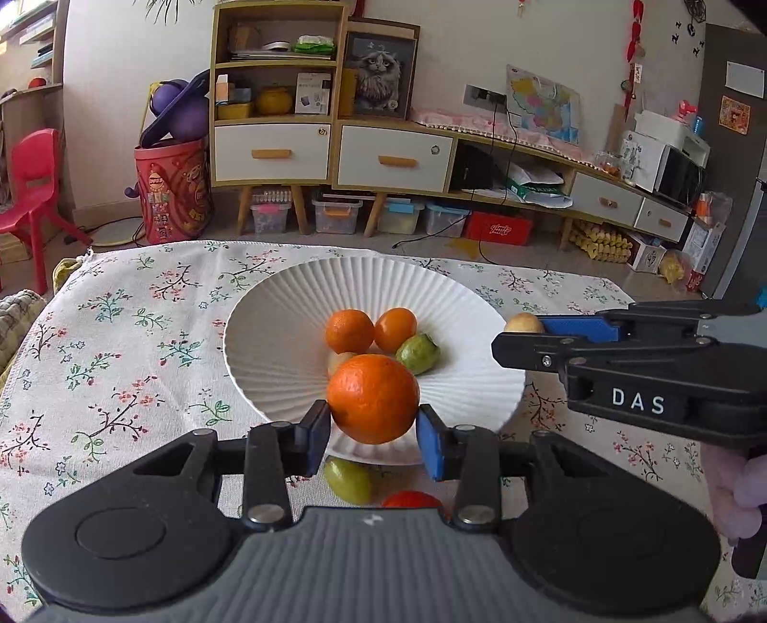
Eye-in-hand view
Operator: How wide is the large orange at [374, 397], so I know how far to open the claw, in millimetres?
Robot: 39
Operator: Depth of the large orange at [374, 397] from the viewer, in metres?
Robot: 0.141
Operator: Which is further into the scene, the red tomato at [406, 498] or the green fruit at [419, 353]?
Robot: green fruit
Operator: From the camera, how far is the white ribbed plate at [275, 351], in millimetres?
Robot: 244
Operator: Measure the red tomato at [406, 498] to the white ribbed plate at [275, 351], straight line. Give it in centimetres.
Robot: 13.5
